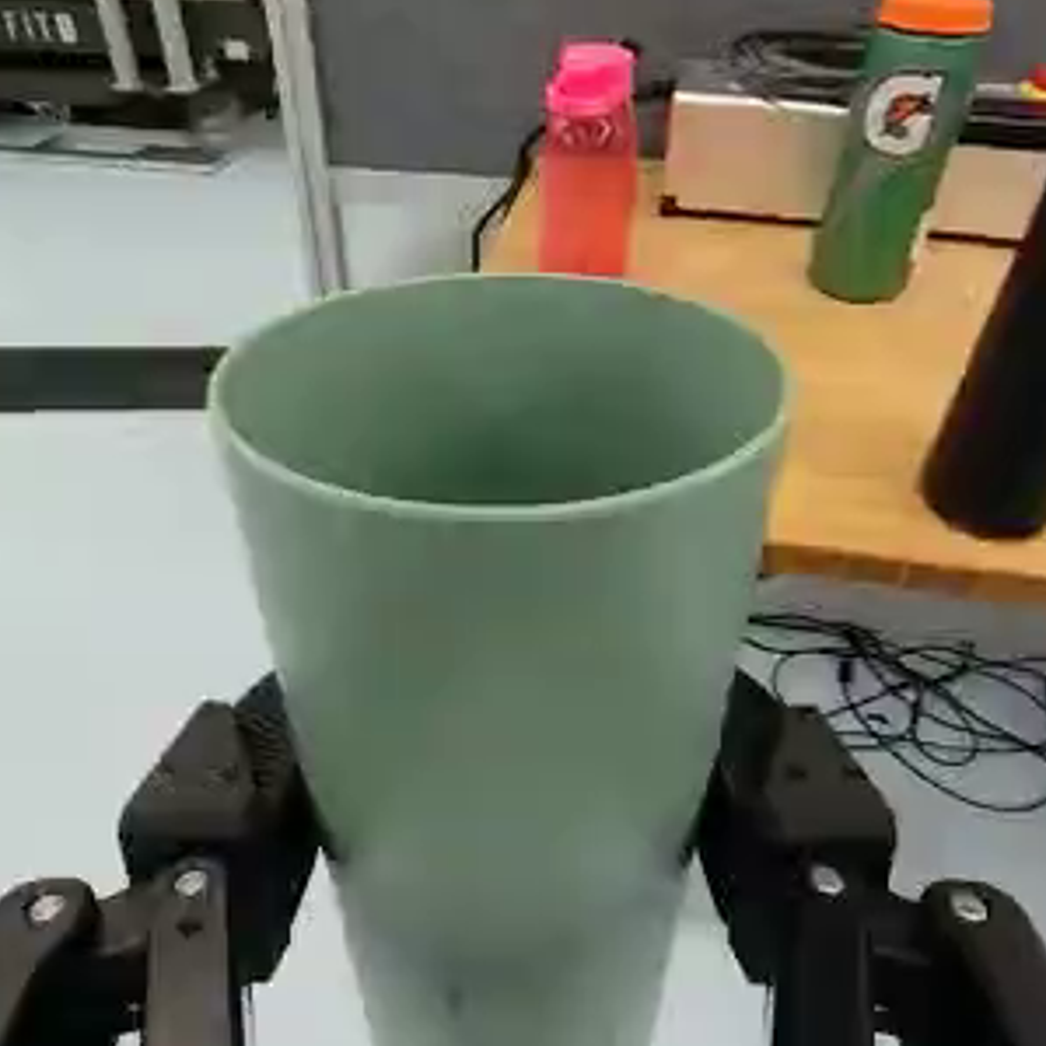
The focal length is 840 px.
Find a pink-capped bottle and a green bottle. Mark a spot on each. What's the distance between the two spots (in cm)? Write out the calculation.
Pink-capped bottle: pixel (589, 166), depth ≈ 57.0 cm
Green bottle: pixel (928, 29), depth ≈ 52.8 cm
Difference across the image ≈ 22.4 cm
Depth difference = 57.0 - 52.8 = 4.2 cm
Total distance = sqrt(difference across the image^2 + depth difference^2) = sqrt(22.4^2 + 4.2^2) = 22.8 cm
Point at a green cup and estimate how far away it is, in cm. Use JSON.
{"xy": [502, 481], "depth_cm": 15.6}
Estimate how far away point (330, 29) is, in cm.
92.5
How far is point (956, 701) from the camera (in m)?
1.151
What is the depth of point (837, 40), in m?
0.808
